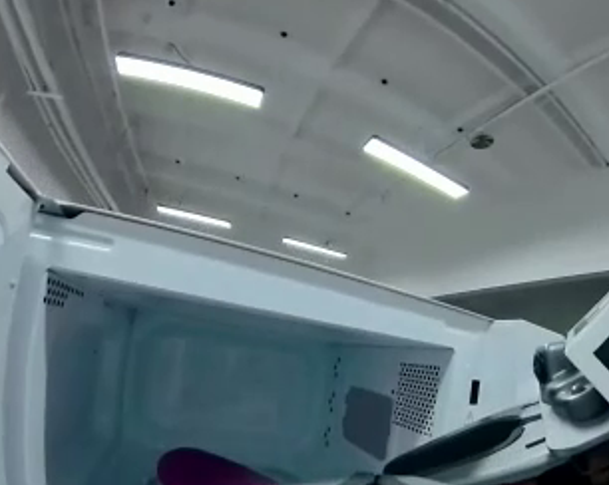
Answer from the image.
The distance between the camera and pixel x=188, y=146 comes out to 15.5 feet.
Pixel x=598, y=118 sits 6.8 feet from the camera.
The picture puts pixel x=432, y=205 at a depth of 15.9 feet.
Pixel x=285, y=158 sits 15.1 feet from the camera.
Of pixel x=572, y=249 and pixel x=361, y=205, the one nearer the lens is pixel x=572, y=249.
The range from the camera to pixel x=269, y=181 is 17.4 feet.
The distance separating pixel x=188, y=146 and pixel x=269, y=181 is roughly 4.6 feet.
